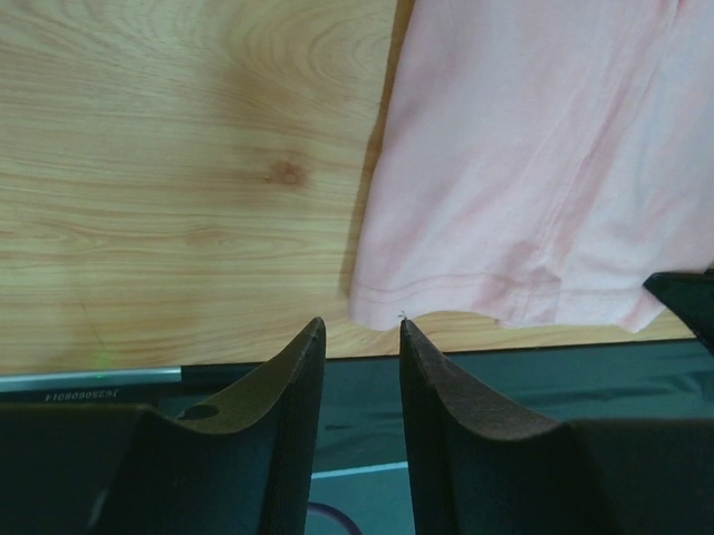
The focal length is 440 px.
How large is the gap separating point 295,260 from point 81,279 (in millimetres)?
94

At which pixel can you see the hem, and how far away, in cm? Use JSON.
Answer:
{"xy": [446, 295], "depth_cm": 24.7}

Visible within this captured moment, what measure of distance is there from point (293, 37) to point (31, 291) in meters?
0.157

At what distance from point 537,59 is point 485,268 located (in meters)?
0.107

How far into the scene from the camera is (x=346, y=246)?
211 millimetres

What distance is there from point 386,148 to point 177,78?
0.273 feet

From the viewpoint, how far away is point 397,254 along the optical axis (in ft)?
0.725

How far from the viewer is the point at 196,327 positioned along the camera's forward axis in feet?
0.729

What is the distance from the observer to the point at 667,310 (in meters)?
0.303

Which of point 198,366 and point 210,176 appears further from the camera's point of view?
point 198,366

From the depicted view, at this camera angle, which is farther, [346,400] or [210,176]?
[346,400]

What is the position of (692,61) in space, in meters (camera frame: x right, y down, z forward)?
(0.144, -0.092, 0.189)

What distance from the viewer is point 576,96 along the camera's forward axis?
188 mm

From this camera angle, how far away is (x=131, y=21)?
13.9 centimetres

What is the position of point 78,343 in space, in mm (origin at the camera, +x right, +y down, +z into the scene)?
(-141, 36, 213)

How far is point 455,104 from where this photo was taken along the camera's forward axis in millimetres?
179

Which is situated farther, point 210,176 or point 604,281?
point 604,281

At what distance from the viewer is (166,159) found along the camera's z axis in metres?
0.168
